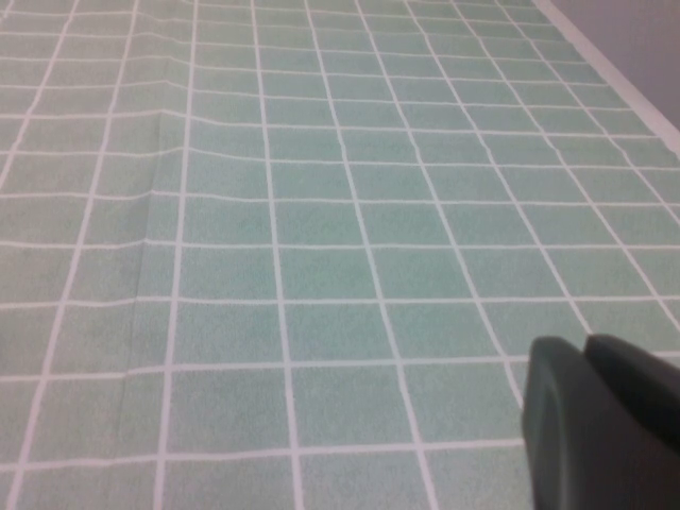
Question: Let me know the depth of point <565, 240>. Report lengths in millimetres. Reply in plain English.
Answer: The range from the camera to point <565, 240> is 371 mm.

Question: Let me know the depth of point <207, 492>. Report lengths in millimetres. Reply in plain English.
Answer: The range from the camera to point <207, 492> is 234 mm.

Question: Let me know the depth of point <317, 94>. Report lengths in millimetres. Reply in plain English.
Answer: The range from the camera to point <317, 94> is 471 mm.

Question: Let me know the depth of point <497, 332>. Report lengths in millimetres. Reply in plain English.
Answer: The range from the camera to point <497, 332> is 310 mm.

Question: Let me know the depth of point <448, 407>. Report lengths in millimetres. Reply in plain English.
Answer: The range from the camera to point <448, 407> is 274 mm.

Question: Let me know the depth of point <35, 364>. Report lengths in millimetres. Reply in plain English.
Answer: The range from the camera to point <35, 364> is 267 mm.

